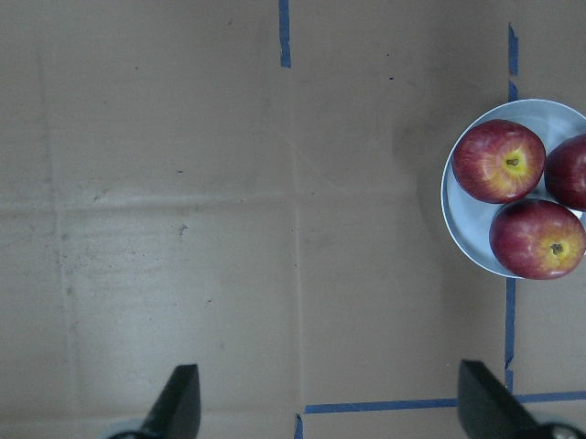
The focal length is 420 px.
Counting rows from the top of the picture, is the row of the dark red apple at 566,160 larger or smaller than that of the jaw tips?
smaller
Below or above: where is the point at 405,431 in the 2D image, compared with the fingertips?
below
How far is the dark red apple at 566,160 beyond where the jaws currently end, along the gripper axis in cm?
25
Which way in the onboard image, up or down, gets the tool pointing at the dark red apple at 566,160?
up
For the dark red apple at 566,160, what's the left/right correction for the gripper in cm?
right 24
